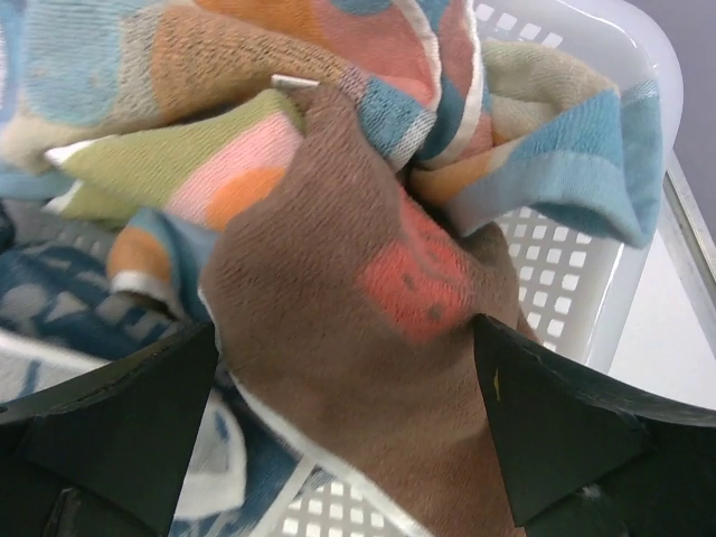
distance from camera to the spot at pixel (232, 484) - 16 cm.
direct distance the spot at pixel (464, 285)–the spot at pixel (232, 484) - 11 cm.
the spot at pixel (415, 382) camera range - 14 cm.
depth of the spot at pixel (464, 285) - 14 cm.
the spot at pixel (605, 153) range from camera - 13 cm.
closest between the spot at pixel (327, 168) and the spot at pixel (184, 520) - The spot at pixel (327, 168).
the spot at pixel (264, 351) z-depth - 13 cm.
